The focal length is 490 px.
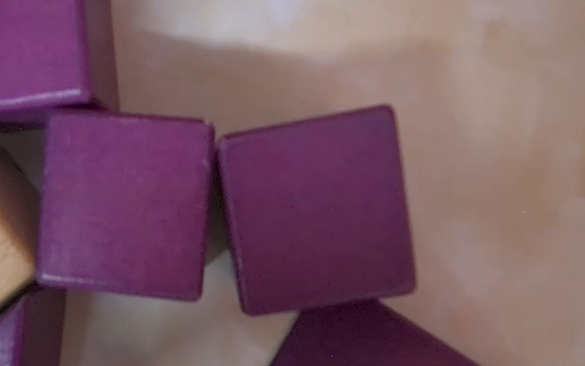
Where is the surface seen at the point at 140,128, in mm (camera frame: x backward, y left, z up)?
(-80, 25, 9)

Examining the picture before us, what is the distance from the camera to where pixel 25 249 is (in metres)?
0.077

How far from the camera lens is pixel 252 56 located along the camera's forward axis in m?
0.113

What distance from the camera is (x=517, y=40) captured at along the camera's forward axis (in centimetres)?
12.4

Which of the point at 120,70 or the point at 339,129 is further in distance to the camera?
the point at 120,70

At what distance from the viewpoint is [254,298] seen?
84 millimetres

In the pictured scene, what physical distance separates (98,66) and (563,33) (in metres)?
0.097

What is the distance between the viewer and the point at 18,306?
0.252 feet

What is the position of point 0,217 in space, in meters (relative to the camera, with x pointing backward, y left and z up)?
(-0.076, 0.050, -0.005)

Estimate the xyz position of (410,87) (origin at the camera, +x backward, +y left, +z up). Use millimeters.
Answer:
(-120, -23, 19)

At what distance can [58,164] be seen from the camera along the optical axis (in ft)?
0.254

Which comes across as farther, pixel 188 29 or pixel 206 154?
pixel 188 29

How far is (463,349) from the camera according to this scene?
0.398ft

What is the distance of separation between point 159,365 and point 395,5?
0.295 feet

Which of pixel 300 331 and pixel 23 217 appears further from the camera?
pixel 300 331

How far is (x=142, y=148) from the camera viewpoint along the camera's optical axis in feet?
0.262

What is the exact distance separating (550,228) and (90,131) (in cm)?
9.9

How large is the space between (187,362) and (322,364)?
2.9cm

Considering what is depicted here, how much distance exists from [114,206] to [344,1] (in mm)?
68

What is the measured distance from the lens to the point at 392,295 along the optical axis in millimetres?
89
